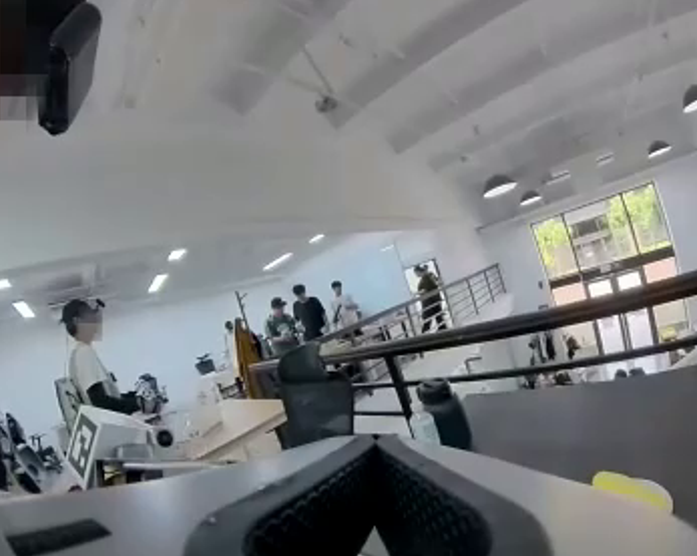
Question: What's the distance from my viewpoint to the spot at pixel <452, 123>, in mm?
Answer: Maybe 4575 mm.

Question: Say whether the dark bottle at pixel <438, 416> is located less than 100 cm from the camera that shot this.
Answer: Yes

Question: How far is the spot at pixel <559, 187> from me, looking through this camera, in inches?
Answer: It's roughly 240.1 in from the lens.

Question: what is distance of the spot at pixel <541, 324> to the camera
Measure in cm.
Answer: It's about 101.1 cm away.

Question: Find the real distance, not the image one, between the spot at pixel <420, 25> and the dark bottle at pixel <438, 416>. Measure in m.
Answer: Close to 3.880 m.

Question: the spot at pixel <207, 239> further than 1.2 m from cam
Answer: Yes

